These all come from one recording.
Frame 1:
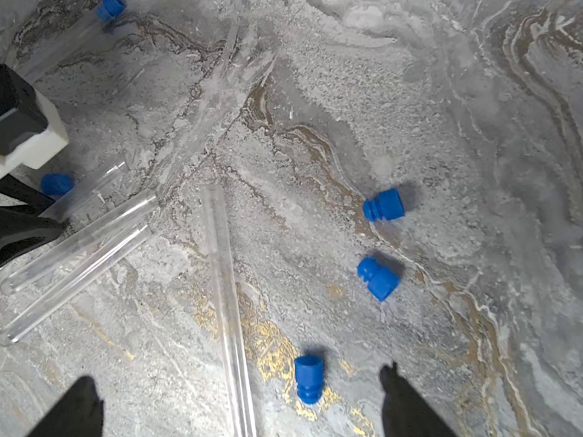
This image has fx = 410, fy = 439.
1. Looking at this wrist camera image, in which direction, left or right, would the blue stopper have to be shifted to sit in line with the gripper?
left
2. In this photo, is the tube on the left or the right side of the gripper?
left
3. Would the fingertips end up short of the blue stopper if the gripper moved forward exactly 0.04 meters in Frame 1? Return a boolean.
True
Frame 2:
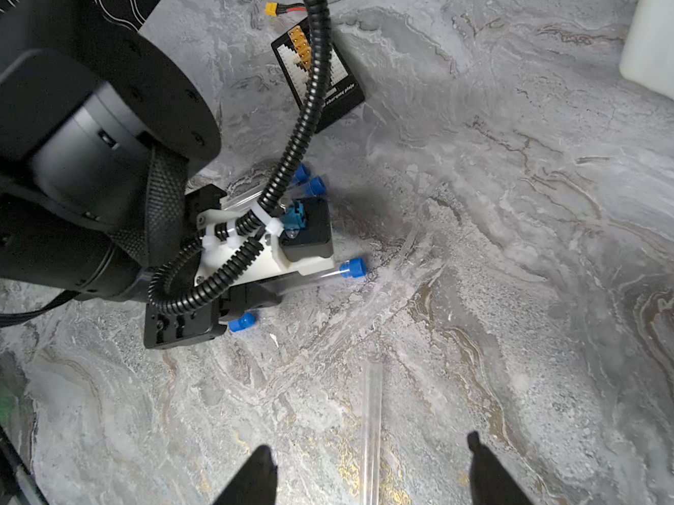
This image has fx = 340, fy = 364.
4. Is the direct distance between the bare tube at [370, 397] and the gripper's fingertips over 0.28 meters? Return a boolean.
False
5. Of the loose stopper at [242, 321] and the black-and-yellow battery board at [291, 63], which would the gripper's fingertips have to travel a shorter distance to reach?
loose stopper
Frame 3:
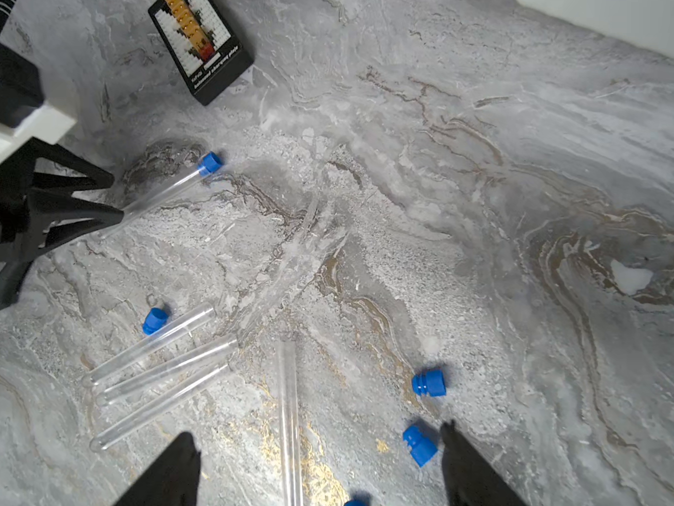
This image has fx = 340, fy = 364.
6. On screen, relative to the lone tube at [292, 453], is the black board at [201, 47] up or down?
up
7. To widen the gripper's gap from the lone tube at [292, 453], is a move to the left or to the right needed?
right
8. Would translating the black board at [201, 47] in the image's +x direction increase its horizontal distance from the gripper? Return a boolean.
False
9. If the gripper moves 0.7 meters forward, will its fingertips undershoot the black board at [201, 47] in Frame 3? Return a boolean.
False
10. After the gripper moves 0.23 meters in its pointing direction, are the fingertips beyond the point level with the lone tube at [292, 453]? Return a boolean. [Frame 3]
True
